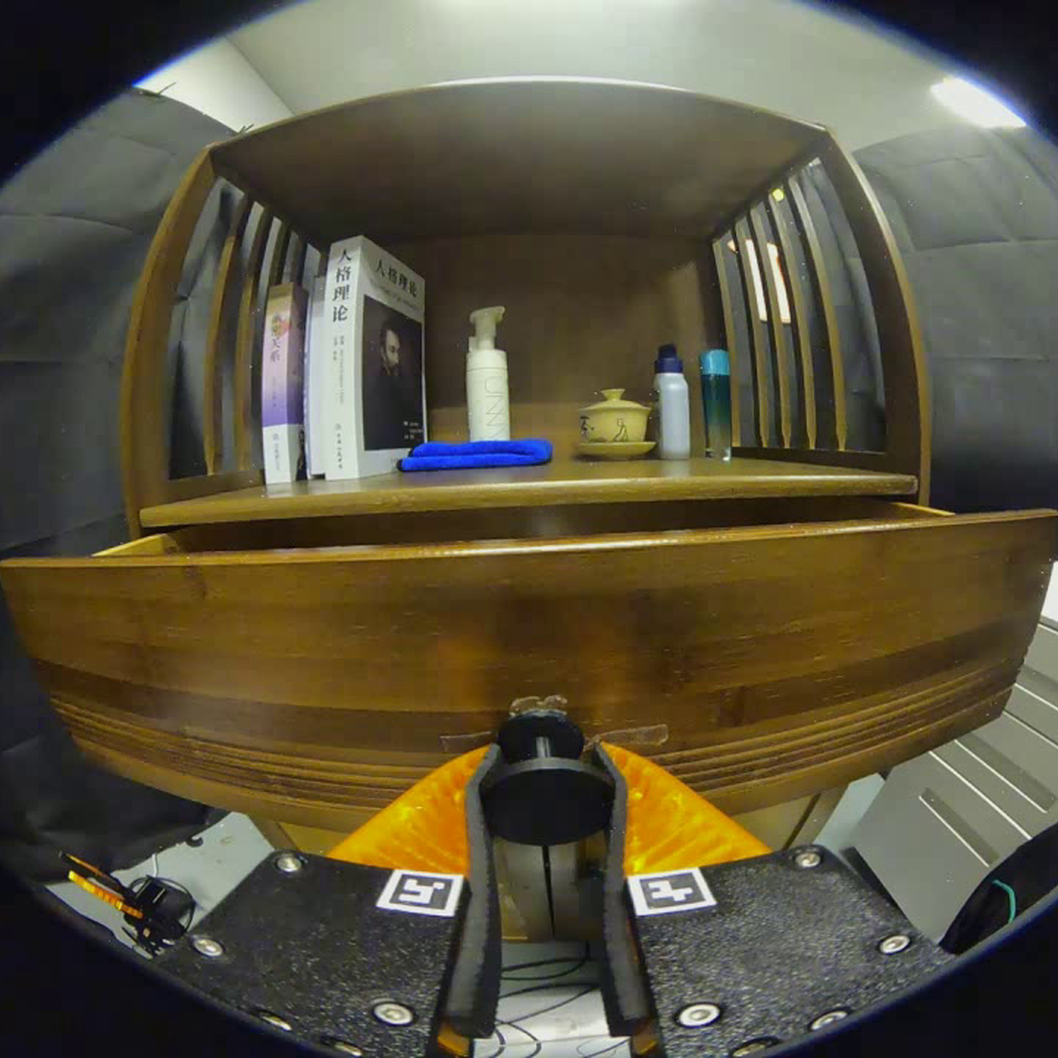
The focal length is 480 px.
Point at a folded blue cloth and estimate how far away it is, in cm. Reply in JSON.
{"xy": [475, 454], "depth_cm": 44.2}
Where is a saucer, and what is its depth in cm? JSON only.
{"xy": [617, 451], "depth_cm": 46.8}
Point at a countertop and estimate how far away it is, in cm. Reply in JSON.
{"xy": [532, 485], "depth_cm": 25.5}
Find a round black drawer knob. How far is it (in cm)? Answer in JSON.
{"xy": [544, 785], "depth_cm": 10.7}
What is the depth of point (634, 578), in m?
0.13
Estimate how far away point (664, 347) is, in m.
0.46
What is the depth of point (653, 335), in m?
0.56
